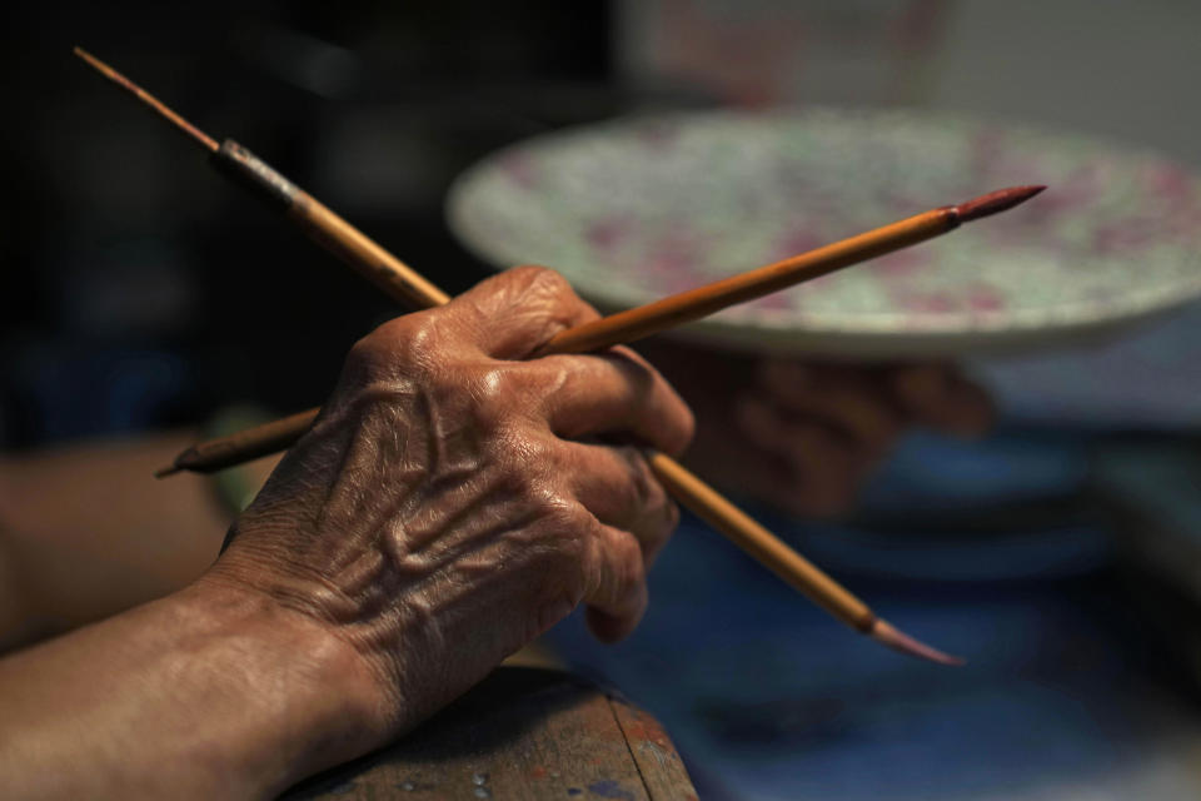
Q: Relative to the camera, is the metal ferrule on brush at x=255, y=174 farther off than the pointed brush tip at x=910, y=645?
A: no
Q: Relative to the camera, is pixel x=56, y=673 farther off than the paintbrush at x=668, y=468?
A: no
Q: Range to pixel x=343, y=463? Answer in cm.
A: Close to 36.2 centimetres.
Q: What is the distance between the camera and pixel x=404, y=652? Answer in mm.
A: Maybe 356 millimetres.
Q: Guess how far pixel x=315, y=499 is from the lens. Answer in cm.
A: 36.3 centimetres, roughly.
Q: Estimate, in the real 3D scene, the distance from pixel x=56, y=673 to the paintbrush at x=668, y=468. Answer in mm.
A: Somewhere around 149 millimetres.
